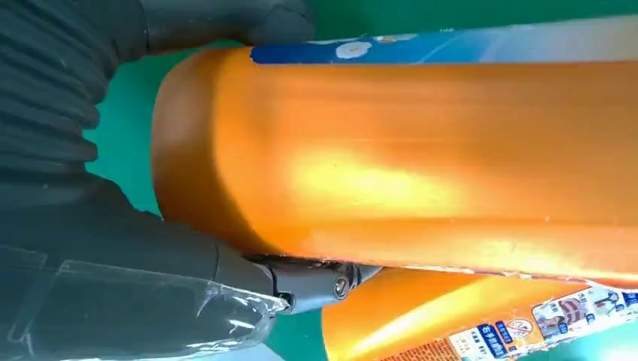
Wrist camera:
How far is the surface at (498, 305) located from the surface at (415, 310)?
5 centimeters
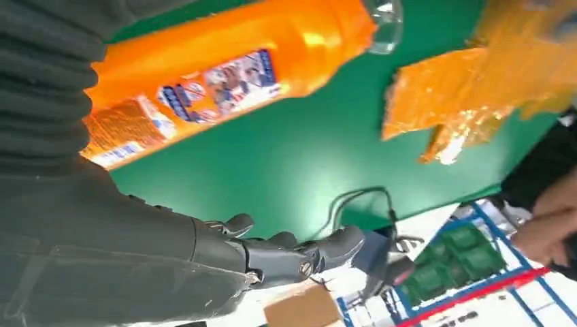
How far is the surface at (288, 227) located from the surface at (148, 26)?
42 centimeters
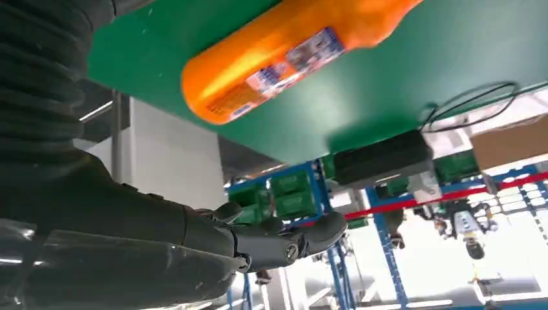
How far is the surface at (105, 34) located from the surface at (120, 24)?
2 centimeters
